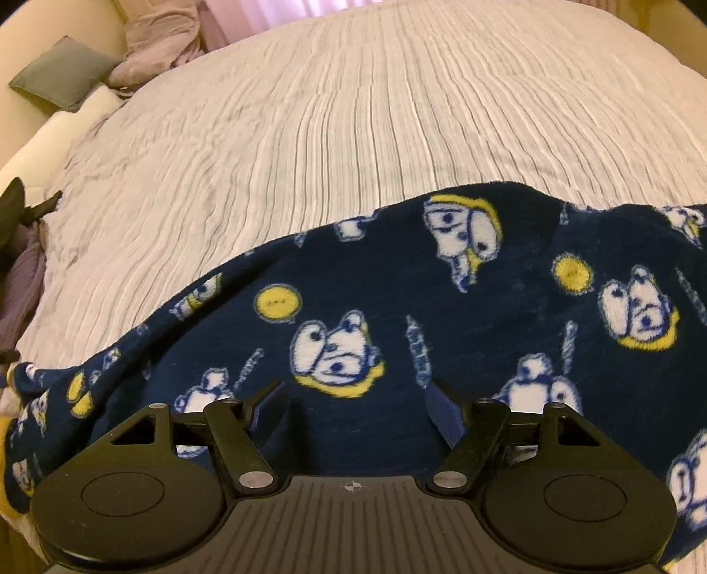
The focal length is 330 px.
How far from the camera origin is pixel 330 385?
0.173 metres

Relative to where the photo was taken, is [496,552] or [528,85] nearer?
[496,552]

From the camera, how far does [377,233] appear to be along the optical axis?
8.22 inches

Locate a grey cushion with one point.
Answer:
(58,73)

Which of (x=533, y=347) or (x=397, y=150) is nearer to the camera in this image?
(x=533, y=347)

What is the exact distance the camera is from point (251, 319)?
0.200 meters

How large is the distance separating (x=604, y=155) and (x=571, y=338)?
248 mm

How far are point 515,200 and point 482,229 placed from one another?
0.120ft

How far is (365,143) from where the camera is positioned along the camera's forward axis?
335mm

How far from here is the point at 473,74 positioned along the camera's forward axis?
1.229 ft

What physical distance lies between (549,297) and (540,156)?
7.56 inches

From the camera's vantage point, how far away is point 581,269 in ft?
0.549

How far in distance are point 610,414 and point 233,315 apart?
9.03 inches

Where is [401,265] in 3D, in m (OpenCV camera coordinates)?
(0.028, -0.024, 0.197)

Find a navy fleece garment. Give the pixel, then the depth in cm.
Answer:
[464, 318], 17.5 cm

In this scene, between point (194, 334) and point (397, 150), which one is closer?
point (194, 334)

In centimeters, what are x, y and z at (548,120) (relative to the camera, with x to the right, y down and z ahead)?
(22.5, -21.6, 29.1)

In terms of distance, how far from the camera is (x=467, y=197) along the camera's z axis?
202 millimetres

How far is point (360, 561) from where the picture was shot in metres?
0.038

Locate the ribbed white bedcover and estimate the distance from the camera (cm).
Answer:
[354,133], 35.0 cm
